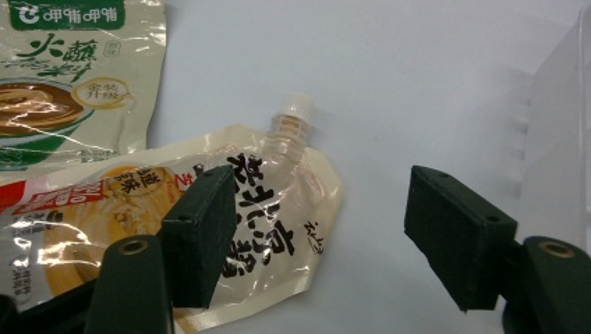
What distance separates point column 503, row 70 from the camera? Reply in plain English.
The estimated depth of point column 503, row 70 from the camera is 22.1 cm.
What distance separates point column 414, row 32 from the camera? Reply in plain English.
The estimated depth of point column 414, row 32 from the camera is 23.9 cm.
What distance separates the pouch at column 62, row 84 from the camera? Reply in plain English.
The estimated depth of the pouch at column 62, row 84 from the camera is 16.7 cm.
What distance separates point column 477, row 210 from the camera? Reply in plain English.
The estimated depth of point column 477, row 210 from the camera is 7.2 cm.
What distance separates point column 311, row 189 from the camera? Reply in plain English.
The estimated depth of point column 311, row 189 from the camera is 15.9 cm.
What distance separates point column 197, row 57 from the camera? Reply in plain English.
The estimated depth of point column 197, row 57 from the camera is 20.7 cm.
